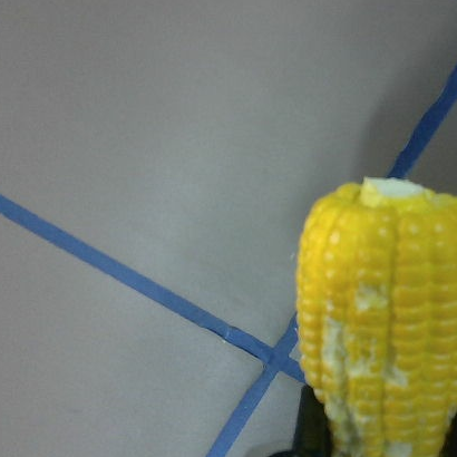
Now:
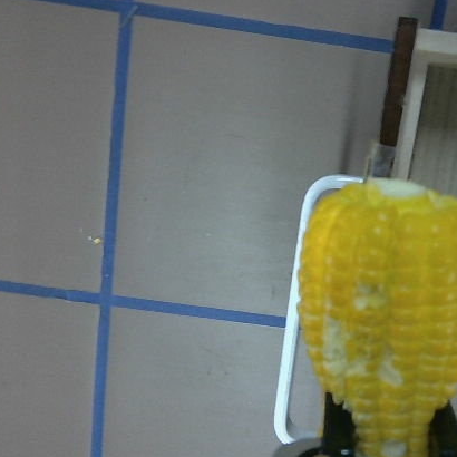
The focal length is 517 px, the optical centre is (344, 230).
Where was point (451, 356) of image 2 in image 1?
moved
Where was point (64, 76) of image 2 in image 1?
[383, 39]
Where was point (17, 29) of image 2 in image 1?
out of view
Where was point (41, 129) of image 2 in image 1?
[311, 99]
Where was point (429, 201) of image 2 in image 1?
moved
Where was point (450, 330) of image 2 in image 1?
moved
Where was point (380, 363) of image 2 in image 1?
moved
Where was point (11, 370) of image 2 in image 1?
[94, 400]
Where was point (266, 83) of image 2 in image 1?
out of view
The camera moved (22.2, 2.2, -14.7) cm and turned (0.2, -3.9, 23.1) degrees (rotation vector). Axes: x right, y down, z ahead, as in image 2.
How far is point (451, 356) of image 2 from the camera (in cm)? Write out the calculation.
Same point in image 1: it moved, so can't triangulate
Depth by eye ≈ 12.9 cm
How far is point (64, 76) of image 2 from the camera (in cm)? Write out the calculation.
Same point in image 1: (383, 39)
Lens distortion: small
With the camera's turn undone = (383, 39) rotated by (-0.2, 3.9, -23.1) degrees = (340, 34)
Parallax in x = 340 - 64 = 276 px
Pixels from centre = 340 - 344 = -4 px
Depth = (focal length · move right - pixels from centre · move ahead) / parallax = (517 · 22.2 - (-4) · (-14.7)) / 276 = (11477.4 - 58.8) / 276 = 11418.6 / 276 = 41.4 cm
